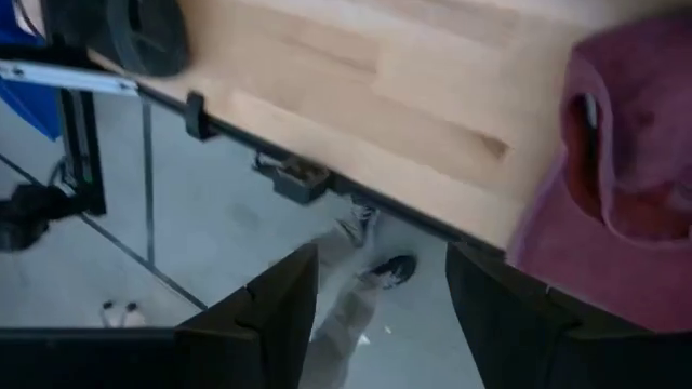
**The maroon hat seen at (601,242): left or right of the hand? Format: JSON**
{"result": "right"}

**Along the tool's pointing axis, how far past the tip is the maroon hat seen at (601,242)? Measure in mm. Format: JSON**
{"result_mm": 151}

